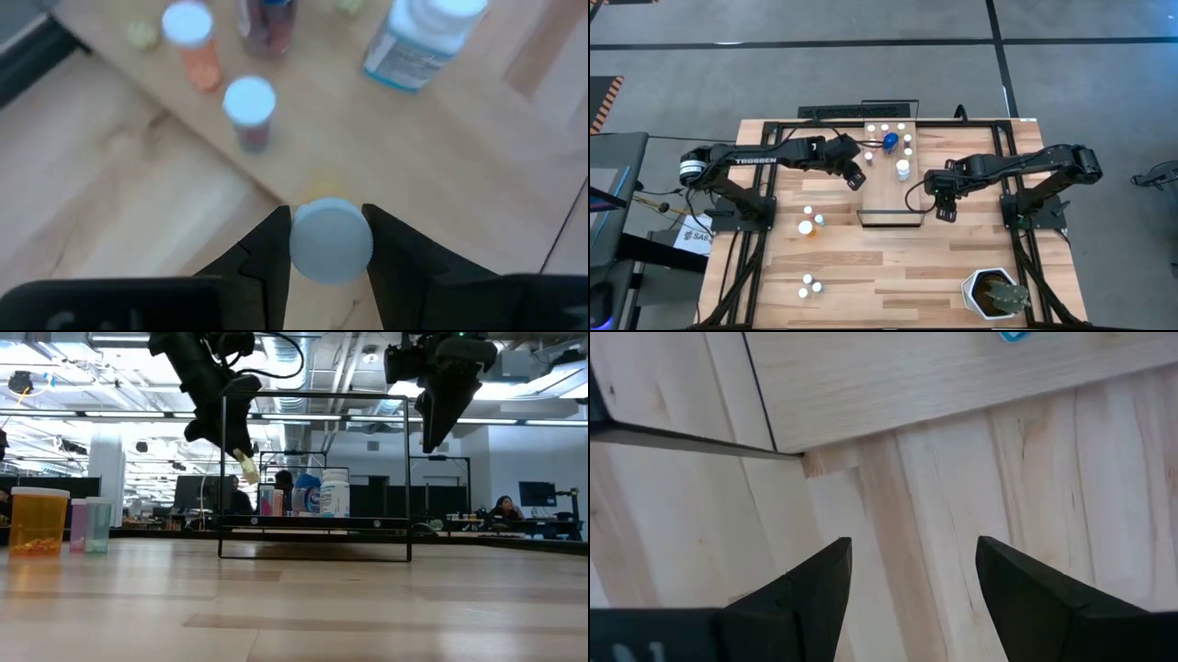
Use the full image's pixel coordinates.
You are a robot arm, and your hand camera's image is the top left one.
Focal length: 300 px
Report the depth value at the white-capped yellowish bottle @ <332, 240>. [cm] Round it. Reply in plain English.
The distance between the lens and the white-capped yellowish bottle @ <332, 240> is 9 centimeters.
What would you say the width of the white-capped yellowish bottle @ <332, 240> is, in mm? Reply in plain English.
The real-world width of the white-capped yellowish bottle @ <332, 240> is close to 25 millimeters.
